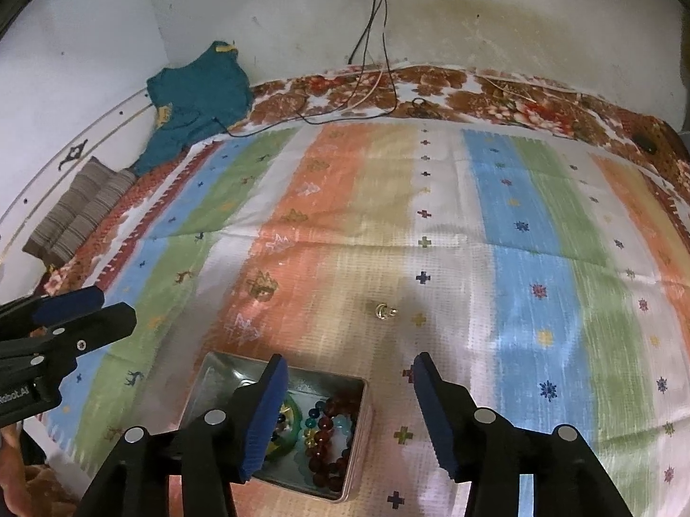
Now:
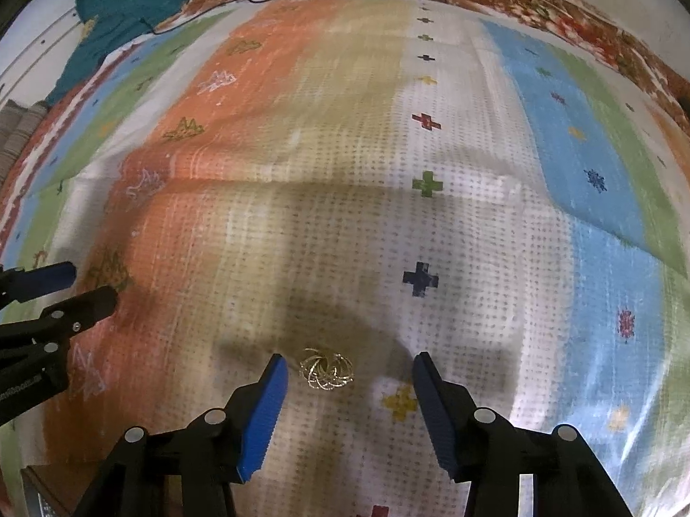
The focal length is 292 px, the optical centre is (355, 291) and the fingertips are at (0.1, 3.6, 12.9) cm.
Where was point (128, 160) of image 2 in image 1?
[264, 228]
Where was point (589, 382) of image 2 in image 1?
[512, 315]
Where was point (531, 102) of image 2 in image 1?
[484, 191]
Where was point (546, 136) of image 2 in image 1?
[490, 210]
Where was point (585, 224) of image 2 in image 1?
[503, 247]
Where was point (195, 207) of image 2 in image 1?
[319, 255]
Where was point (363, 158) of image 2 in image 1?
[396, 234]
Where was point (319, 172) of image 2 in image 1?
[377, 241]
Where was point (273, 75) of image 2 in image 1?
[342, 189]
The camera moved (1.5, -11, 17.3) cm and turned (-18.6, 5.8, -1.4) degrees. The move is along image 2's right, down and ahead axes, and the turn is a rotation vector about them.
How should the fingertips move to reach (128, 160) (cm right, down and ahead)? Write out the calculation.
In image 1: (264, 228)
Lens distortion: too large to triangulate
Estimated depth: about 16.6 cm
Right of the camera: about -18.6 cm
Down from the camera: about -10.8 cm
From the fingertips = (right, down, depth) - fingertips = (-18.6, -10.8, 16.6) - (0.1, 3.6, 12.9) = (-18.7, -14.4, 3.7) cm
Between the fingers? no
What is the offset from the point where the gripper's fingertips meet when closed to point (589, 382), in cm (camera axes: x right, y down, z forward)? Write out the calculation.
In image 1: (512, 315)
Lens distortion: too large to triangulate
Estimated depth: about 11.2 cm
Right of the camera: about 12.5 cm
Down from the camera: about 4.9 cm
From the fingertips = (right, down, depth) - fingertips = (12.5, 4.9, 11.2) - (0.1, 3.6, 12.9) = (12.4, 1.3, -1.7) cm
Between the fingers? no
